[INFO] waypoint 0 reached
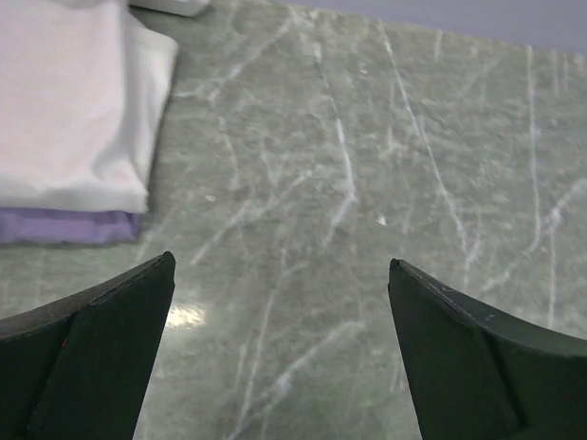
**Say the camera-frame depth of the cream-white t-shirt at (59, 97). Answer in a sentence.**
In camera coordinates, the cream-white t-shirt at (59, 97) has a depth of 28.1 cm.

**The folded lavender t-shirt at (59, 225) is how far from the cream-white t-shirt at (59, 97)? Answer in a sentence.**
The segment joining the cream-white t-shirt at (59, 97) and the folded lavender t-shirt at (59, 225) has a length of 10.0 cm.

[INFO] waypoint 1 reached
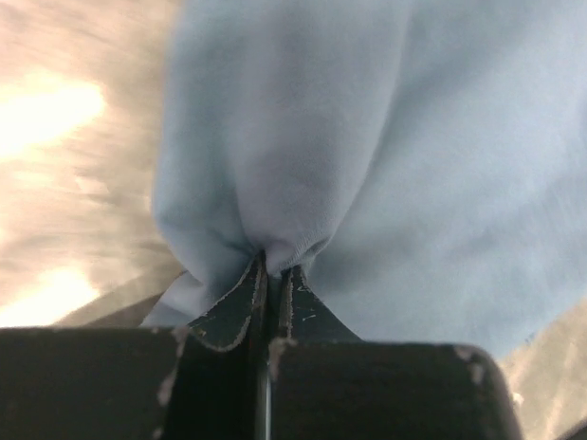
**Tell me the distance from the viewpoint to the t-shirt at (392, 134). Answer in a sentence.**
The t-shirt at (392, 134) is at a depth of 16.3 cm.

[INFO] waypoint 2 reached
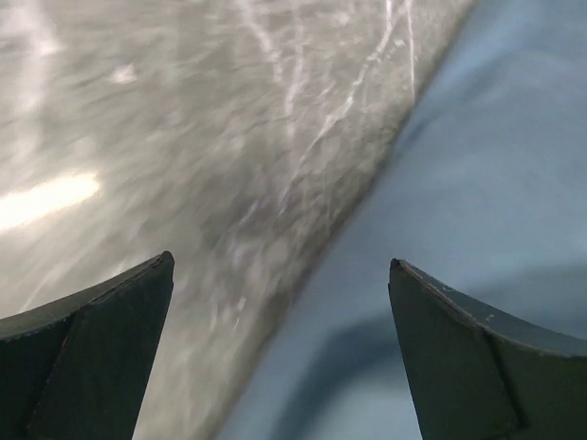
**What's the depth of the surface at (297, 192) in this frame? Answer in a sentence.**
The camera is separated from the surface at (297, 192) by 26.2 cm.

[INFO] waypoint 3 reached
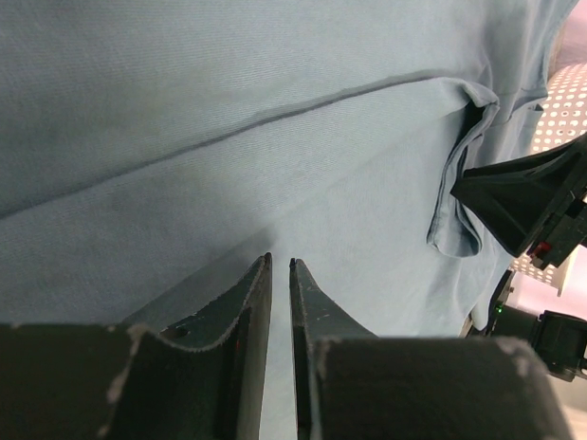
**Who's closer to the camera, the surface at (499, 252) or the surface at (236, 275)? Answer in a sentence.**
In the depth comparison of the surface at (499, 252) and the surface at (236, 275), the closer one is the surface at (236, 275).

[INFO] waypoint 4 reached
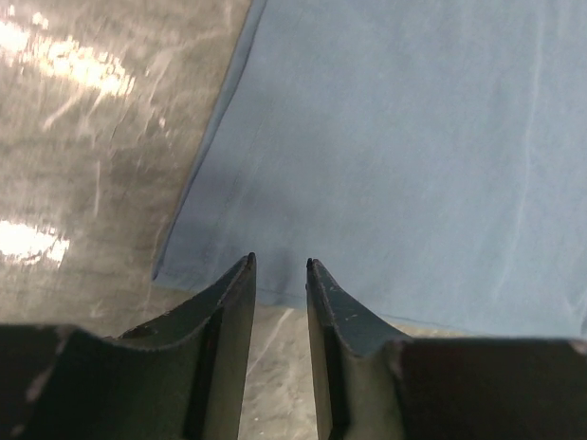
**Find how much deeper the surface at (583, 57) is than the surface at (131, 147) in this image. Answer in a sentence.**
The camera's distance to the surface at (583, 57) is greater than its distance to the surface at (131, 147) by 12.0 cm.

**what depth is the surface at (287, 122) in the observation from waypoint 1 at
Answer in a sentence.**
The estimated depth of the surface at (287, 122) in the observation from waypoint 1 from the camera is 14.4 cm.

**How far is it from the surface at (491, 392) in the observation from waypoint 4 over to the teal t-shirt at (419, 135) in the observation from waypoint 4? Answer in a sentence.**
Going straight from the surface at (491, 392) in the observation from waypoint 4 to the teal t-shirt at (419, 135) in the observation from waypoint 4 covers 19.4 cm.

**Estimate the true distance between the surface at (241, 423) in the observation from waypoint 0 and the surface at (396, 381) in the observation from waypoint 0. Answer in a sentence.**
The surface at (241, 423) in the observation from waypoint 0 and the surface at (396, 381) in the observation from waypoint 0 are 14.3 cm apart.

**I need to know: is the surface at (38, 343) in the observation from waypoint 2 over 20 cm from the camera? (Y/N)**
N.

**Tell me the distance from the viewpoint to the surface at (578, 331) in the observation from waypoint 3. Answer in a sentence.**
The scene depth at the surface at (578, 331) in the observation from waypoint 3 is 52.4 cm.

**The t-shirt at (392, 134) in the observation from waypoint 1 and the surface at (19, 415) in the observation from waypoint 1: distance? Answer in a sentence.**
In the real scene, the t-shirt at (392, 134) in the observation from waypoint 1 and the surface at (19, 415) in the observation from waypoint 1 are separated by 15.8 cm, point to point.

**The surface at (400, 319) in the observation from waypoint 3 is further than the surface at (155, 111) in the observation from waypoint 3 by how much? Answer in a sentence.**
Seen from the camera, the surface at (400, 319) in the observation from waypoint 3 lies further off than the surface at (155, 111) in the observation from waypoint 3 by about 19.7 cm.

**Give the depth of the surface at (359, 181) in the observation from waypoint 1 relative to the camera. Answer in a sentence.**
The depth of the surface at (359, 181) in the observation from waypoint 1 is 16.2 cm.

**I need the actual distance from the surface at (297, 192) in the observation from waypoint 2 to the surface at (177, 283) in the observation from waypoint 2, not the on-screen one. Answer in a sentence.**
The surface at (297, 192) in the observation from waypoint 2 and the surface at (177, 283) in the observation from waypoint 2 are 10.1 cm apart.

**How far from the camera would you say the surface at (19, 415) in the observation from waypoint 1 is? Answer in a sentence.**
The depth of the surface at (19, 415) in the observation from waypoint 1 is 3.0 cm.

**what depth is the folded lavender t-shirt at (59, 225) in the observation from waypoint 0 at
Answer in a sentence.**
The folded lavender t-shirt at (59, 225) in the observation from waypoint 0 is at a depth of 29.5 cm.

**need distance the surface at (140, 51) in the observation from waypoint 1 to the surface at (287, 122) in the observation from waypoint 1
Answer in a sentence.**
The vector from the surface at (140, 51) in the observation from waypoint 1 to the surface at (287, 122) in the observation from waypoint 1 has a length of 5.7 cm.

